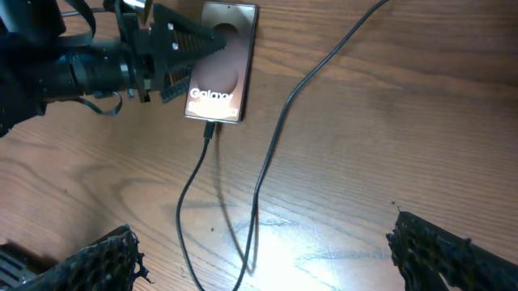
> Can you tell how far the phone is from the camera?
approximately 14.1 inches
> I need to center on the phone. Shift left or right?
left
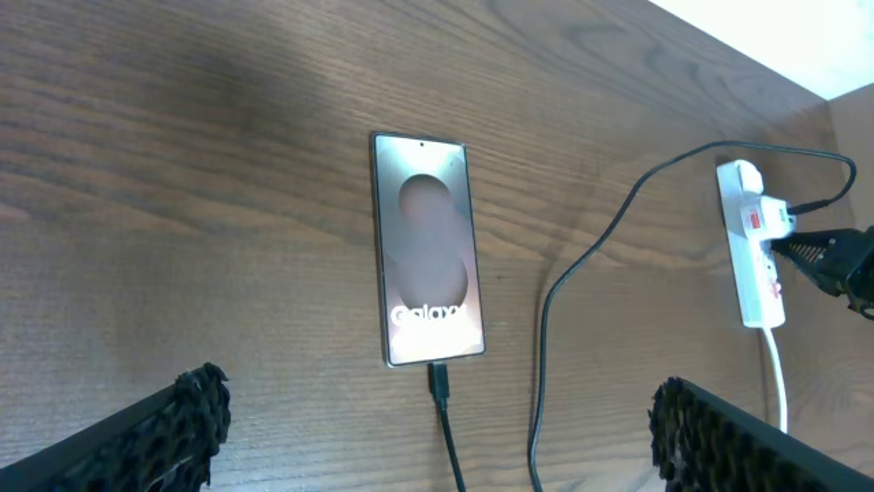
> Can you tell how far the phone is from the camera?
approximately 12.8 inches
